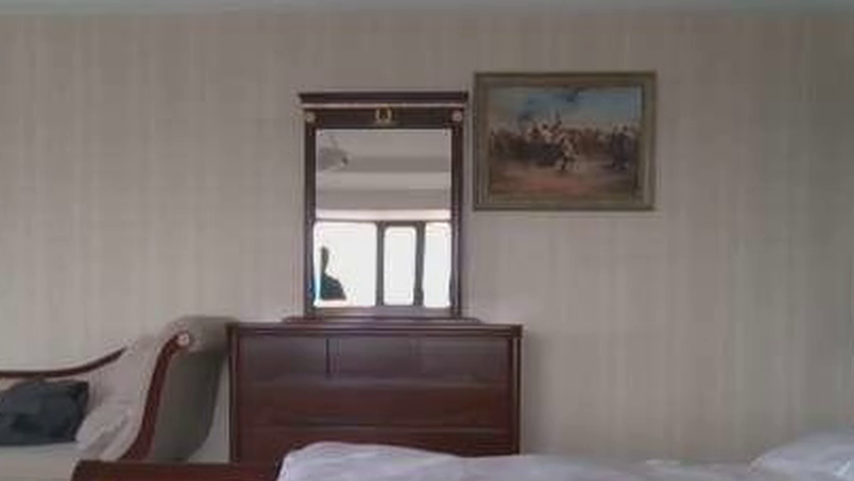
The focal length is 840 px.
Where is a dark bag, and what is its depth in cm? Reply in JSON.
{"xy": [41, 412], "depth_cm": 324.8}
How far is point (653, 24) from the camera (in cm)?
367.4
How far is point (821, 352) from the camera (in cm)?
371.4
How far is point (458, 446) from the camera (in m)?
3.289
